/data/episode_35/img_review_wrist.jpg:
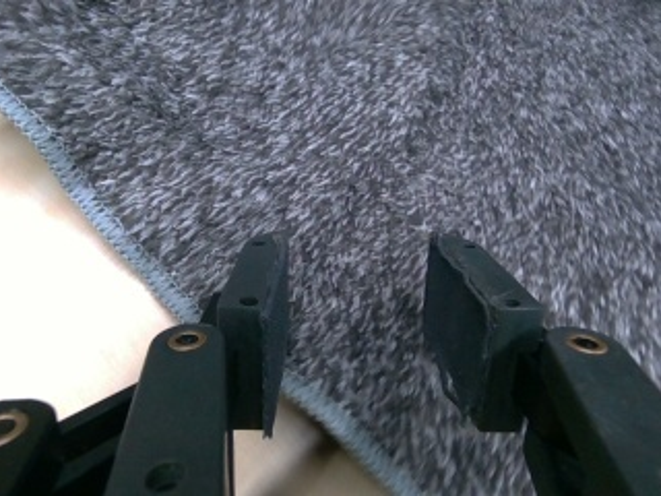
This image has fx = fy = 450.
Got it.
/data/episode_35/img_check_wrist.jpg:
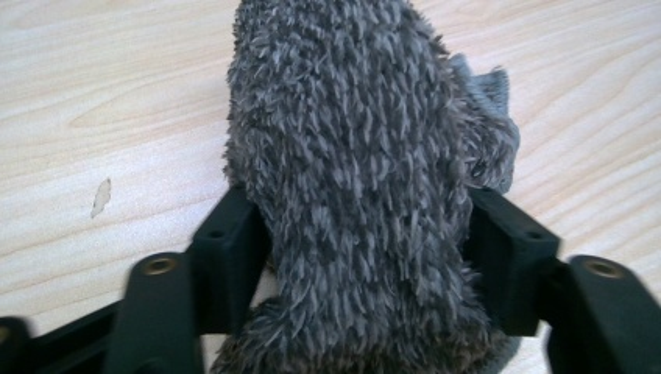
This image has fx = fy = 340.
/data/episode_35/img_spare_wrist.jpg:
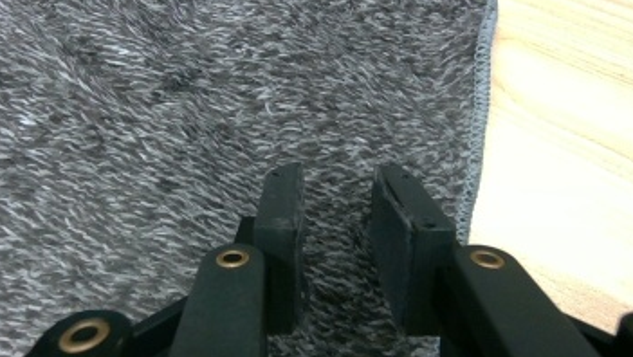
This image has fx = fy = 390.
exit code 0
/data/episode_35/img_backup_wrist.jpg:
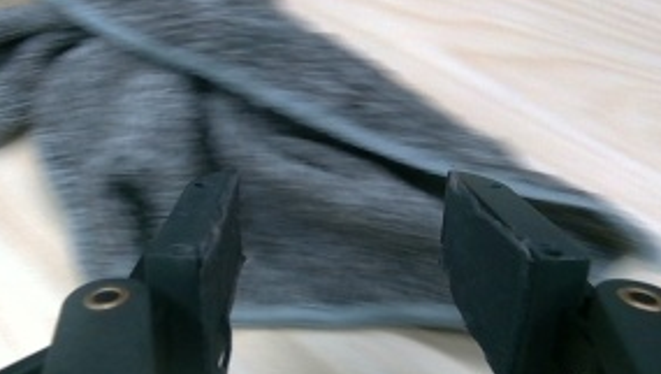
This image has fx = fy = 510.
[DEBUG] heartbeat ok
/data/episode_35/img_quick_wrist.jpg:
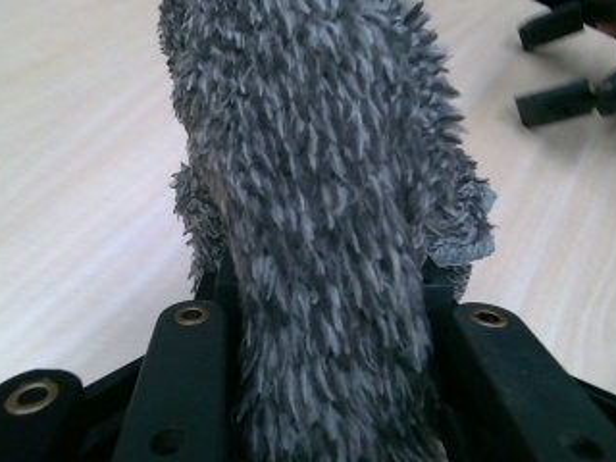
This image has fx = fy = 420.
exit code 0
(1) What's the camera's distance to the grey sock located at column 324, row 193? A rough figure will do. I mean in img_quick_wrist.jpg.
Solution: 7 cm
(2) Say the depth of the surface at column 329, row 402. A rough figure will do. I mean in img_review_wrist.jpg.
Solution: 9 cm
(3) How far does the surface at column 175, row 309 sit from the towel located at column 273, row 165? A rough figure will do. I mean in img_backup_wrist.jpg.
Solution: 10 cm
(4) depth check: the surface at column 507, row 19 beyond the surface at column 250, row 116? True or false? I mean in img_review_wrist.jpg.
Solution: True
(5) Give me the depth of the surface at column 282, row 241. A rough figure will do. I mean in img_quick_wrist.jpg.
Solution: 7 cm
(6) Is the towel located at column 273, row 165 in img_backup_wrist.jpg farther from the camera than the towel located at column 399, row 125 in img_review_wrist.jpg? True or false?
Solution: True
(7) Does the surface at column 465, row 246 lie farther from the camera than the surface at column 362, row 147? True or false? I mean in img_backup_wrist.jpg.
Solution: False
